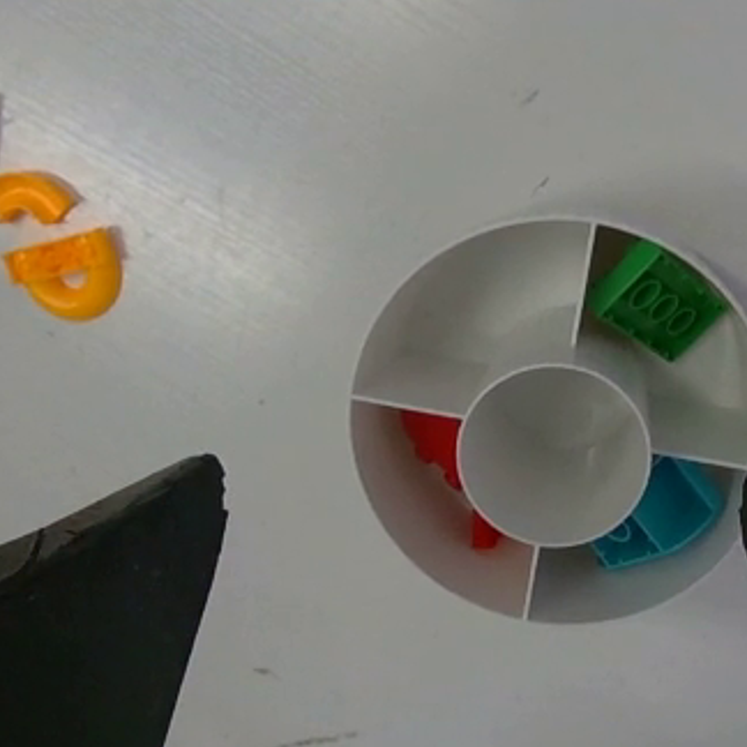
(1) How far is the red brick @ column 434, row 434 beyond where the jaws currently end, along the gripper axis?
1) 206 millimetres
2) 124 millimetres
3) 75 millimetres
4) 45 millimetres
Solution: 2)
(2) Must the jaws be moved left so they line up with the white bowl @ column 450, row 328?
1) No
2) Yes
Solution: 2)
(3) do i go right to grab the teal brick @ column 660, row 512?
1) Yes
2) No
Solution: 1)
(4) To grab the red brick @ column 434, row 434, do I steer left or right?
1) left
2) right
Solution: 1)
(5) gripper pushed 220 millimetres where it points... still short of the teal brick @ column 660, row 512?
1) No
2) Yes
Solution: 1)
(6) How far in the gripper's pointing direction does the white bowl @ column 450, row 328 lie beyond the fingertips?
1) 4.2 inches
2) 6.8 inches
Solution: 2)
